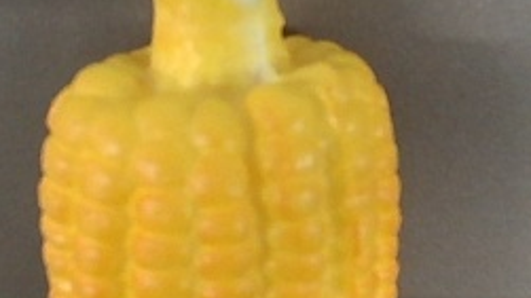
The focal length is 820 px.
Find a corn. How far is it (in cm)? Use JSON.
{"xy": [218, 191], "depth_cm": 9.8}
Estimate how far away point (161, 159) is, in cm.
9.8
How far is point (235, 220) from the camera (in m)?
0.099
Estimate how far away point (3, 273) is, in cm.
15.0
